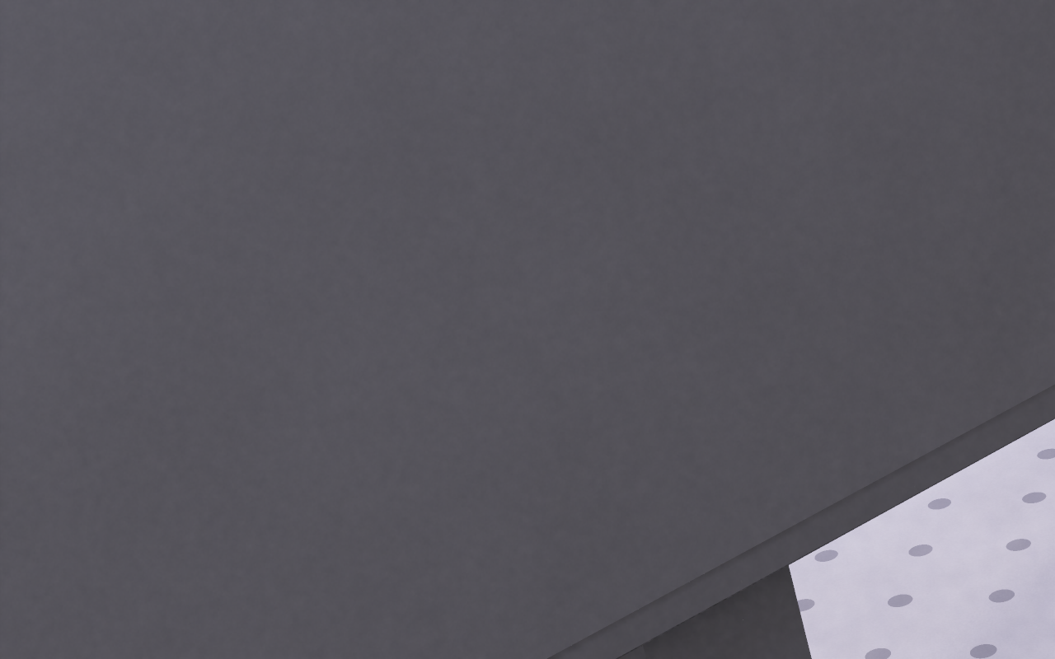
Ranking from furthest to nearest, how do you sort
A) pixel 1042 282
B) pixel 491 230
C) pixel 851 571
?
1. pixel 851 571
2. pixel 1042 282
3. pixel 491 230

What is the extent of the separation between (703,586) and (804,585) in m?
0.303

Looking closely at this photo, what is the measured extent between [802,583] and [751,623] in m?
0.277

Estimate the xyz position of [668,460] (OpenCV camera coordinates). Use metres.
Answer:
(0.040, 0.037, 0.617)

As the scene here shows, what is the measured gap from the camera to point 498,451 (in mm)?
588

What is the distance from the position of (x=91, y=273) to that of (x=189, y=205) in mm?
30

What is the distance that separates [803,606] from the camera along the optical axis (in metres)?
0.908

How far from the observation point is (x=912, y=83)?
638 millimetres

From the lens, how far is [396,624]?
58.1 cm

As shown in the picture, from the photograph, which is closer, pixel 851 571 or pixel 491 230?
pixel 491 230

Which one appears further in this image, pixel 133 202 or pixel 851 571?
pixel 851 571

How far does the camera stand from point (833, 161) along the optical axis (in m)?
0.629

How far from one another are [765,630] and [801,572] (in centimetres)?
28.2

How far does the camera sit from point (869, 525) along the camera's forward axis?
96.1 centimetres

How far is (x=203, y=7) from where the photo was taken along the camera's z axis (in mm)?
524

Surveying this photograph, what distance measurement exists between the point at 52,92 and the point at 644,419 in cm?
19.4

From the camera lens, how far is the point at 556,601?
606 millimetres

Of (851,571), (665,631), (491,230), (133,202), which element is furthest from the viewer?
(851,571)

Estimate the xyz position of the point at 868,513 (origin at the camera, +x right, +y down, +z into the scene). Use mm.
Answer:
(104, 56, 659)

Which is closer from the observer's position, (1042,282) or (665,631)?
(665,631)

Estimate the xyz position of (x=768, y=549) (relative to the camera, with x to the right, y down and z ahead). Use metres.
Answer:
(0.071, 0.065, 0.641)

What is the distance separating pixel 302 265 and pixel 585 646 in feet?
0.473

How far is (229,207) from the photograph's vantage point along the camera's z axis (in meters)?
0.536
